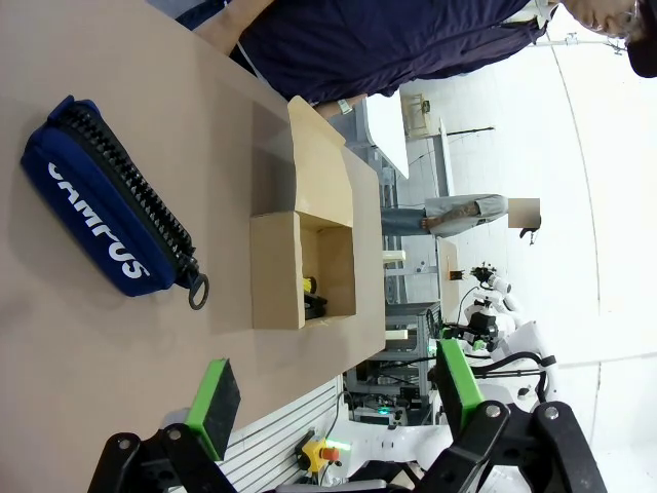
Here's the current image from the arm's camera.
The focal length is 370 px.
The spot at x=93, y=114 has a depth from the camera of 0.267 m.
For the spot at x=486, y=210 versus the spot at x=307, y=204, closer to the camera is the spot at x=307, y=204.
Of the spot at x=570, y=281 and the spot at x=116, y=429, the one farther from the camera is the spot at x=570, y=281.
